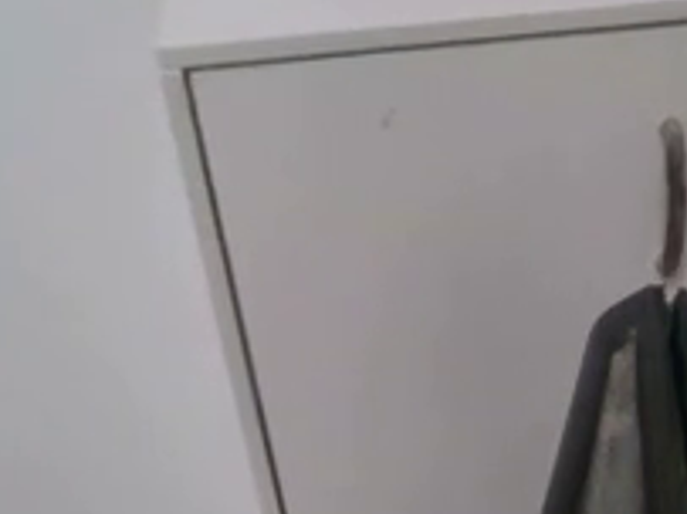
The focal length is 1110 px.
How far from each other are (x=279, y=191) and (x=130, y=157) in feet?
1.072

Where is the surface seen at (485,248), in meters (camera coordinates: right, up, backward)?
(0.072, 0.004, -0.554)

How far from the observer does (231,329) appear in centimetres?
55.0

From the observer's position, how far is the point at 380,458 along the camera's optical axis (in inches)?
24.17

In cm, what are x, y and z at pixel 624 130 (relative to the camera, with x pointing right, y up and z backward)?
(13.6, 6.2, -53.1)

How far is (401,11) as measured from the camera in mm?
503

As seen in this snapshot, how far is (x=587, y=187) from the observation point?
543 millimetres

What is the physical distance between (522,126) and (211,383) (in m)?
0.474

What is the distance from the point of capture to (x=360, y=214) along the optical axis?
0.534 m

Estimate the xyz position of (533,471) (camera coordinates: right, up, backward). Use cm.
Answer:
(11.1, -12.6, -63.6)

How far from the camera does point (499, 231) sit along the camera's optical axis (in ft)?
1.806

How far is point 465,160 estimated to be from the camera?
52.9cm

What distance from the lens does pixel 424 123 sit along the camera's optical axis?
1.696 feet

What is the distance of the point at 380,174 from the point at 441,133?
0.111 ft

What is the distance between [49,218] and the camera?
2.777 feet

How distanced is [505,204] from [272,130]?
0.117 metres

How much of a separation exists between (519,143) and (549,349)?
125 millimetres
